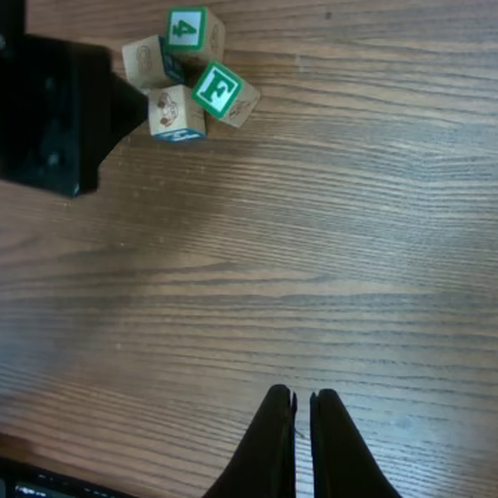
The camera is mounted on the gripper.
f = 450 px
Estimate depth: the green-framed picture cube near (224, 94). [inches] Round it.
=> About 12 inches.
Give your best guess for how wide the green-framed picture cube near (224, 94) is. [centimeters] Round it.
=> Around 4 centimeters, I'd say.
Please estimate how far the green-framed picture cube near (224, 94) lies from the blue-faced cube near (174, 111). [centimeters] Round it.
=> Best guess: 4 centimeters.
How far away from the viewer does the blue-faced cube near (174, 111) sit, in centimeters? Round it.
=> Approximately 31 centimeters.
